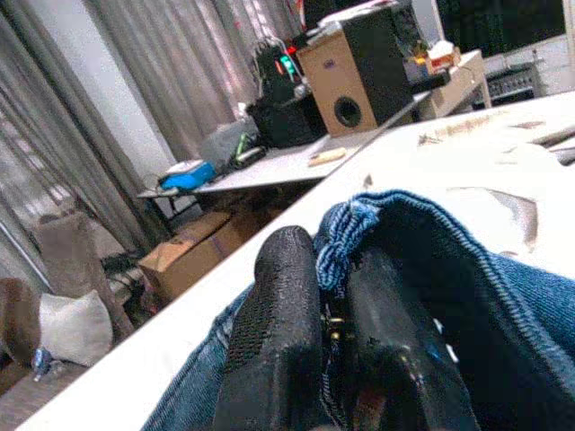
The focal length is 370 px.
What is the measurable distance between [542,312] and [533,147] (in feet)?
1.644

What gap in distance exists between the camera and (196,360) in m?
0.114

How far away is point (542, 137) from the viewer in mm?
608

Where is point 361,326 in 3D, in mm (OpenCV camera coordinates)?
(12, 19, 62)

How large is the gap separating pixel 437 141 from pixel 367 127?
452 millimetres

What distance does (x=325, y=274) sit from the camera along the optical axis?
74 millimetres

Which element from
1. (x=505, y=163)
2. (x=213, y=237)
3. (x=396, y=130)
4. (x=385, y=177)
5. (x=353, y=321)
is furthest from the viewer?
(x=213, y=237)

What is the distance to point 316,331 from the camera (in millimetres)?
61

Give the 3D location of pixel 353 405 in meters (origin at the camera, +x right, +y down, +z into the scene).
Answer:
(0.012, 0.035, 0.067)

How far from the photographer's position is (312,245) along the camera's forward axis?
0.081 meters

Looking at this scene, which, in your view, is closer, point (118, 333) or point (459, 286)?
point (459, 286)

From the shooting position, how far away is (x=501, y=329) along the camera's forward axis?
71mm

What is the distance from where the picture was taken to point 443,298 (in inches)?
3.27

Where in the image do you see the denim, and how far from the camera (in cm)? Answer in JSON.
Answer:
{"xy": [359, 224], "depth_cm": 7.5}

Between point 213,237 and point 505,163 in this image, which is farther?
point 213,237

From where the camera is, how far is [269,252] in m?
0.079

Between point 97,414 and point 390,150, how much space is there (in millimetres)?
818

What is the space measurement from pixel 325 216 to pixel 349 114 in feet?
3.960
